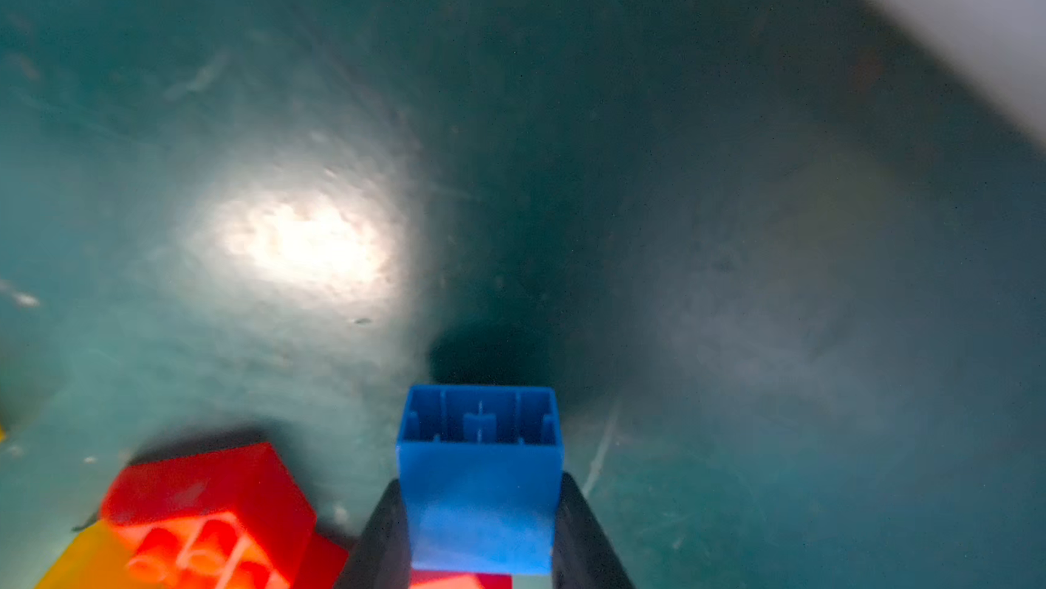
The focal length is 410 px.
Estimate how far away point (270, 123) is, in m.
0.075
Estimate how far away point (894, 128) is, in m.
0.072
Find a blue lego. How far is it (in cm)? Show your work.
Pixel: (481, 454)
Edges: (477, 572), (481, 386)
Apparent size = √((481 − 477)² + (572 − 386)²) = 186 px
Real size ≈ 3.9 cm
Distance from the camera = focal length × real size ÷ apparent size = 410 × 3.9 ÷ 186 = 8.6 cm
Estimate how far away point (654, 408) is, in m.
0.102
